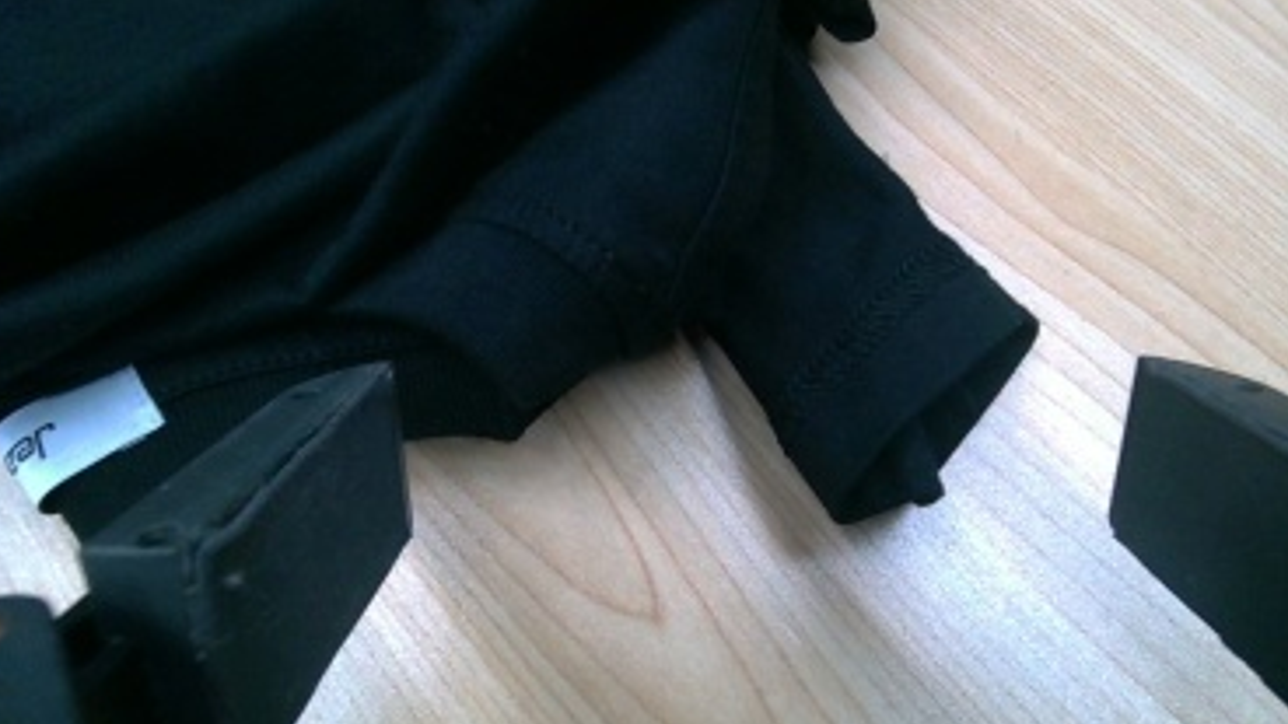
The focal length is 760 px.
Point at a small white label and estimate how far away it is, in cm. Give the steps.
Position in the image: (71, 428)
Endpoints: (7, 468), (142, 387)
Apparent span = sqrt((142 - 7)^2 + (468 - 387)^2) = 157 px
Actual span: about 2.2 cm
Depth = focal length * actual span / apparent span = 760 * 2.2 / 157 = 10.6 cm
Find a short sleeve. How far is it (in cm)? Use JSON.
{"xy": [873, 355], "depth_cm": 12.4}
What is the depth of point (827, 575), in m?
0.132
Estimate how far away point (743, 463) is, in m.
0.138
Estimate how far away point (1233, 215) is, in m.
0.175
